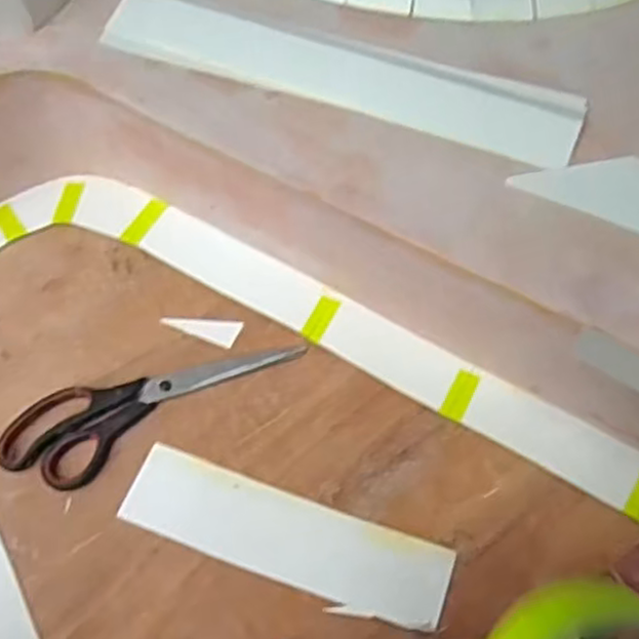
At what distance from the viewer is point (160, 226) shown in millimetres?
638

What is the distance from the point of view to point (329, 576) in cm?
50.2

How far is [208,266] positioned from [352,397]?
172 millimetres

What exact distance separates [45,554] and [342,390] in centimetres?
24.5

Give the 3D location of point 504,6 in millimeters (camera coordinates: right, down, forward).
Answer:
(144, -244, 552)

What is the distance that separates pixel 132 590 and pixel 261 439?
0.136 metres

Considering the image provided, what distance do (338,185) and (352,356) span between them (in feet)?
0.496

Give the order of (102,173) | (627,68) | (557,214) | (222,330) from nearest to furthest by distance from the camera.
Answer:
(557,214), (627,68), (222,330), (102,173)

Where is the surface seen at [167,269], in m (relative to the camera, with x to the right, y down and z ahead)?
(-0.131, -0.043, 0.622)

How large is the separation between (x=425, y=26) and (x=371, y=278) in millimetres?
199

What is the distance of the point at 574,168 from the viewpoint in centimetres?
48.1

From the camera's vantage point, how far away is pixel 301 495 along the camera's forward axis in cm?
52.7

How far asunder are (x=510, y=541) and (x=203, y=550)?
0.220m

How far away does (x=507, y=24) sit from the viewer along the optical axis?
1.775 ft

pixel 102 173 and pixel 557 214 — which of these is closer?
pixel 557 214

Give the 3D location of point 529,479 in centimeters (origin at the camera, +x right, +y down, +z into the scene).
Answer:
(15.6, 11.9, 52.7)

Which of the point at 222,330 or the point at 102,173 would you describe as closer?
the point at 222,330

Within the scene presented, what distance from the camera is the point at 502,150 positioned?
1.629 ft

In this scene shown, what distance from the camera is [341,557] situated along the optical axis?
50.7 centimetres

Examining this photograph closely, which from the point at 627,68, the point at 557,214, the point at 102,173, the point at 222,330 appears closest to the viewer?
the point at 557,214

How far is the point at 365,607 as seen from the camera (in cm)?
49.4

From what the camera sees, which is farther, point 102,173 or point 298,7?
point 102,173

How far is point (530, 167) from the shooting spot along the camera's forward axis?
1.591 ft
